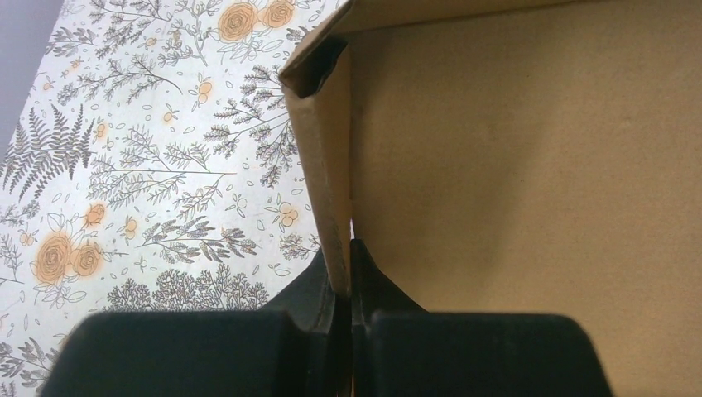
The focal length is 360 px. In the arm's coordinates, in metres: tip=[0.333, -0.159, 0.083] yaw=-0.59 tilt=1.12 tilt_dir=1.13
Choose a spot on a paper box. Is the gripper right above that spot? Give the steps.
Paper box: at (496, 116)
Spot straight below the gripper: (386, 260)
Offset right in the image ≈ 0.062 m
Offset up in the image ≈ 0.053 m
Image right, in the arm's axes = (cos(yaw), sin(yaw)) = (cos(-0.59), sin(-0.59)) = (0.831, -0.556)
Image up, in the arm's axes = (-sin(yaw), cos(yaw)) = (0.556, 0.831)
Move = offset right · image right + offset up · image up = 0.062 · (0.831, -0.556) + 0.053 · (0.556, 0.831) = (0.081, 0.010) m
New position = tip + move = (0.333, -0.159) + (0.081, 0.010) = (0.414, -0.149) m
Length of the move = √(0.081² + 0.010²) = 0.082 m
Lined up (within 0.02 m)? 0.082 ≥ 0.02, so no
